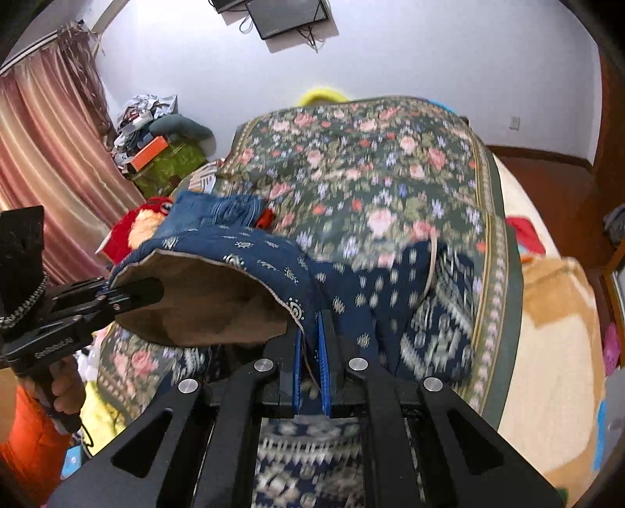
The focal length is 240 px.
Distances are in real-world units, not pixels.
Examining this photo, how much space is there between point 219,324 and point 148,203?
2.359 ft

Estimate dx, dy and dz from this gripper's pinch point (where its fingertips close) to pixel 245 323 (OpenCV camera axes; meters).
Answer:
(-0.047, 0.014, 0.052)

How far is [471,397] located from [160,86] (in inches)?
86.52

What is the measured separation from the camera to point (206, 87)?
124.7 centimetres

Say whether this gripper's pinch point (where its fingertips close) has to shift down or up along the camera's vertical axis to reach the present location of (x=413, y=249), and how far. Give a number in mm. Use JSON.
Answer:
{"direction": "up", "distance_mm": 47}

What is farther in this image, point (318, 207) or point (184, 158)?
point (184, 158)

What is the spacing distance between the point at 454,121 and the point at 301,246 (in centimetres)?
58.6

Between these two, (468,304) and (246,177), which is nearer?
(468,304)

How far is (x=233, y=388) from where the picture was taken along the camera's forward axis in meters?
0.07

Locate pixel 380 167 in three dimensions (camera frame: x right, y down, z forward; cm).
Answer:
(15.9, -19.1, 46.2)

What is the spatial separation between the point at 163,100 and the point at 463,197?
1.95m

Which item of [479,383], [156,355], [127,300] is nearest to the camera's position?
[127,300]

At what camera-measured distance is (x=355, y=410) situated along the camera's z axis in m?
0.07

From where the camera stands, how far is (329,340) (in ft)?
0.32

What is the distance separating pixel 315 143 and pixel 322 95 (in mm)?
891

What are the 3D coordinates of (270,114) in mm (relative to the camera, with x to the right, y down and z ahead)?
(-114, -473, 687)

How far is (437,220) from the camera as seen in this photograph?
0.31 m

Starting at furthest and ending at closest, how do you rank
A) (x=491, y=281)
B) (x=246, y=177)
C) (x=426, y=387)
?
(x=246, y=177)
(x=491, y=281)
(x=426, y=387)

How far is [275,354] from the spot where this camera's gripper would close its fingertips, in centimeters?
4.5

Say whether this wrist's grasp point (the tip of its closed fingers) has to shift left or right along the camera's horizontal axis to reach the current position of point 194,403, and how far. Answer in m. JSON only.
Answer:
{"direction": "left", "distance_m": 0.034}

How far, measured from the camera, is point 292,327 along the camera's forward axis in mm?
105

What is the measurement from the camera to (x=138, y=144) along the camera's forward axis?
1.17 m

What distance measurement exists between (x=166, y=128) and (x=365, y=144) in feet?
4.75

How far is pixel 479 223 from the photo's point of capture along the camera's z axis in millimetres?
291

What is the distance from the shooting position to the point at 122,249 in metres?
0.61

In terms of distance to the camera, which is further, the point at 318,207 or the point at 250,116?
the point at 250,116

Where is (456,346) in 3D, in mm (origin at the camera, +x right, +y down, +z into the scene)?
(139, 80, 178)
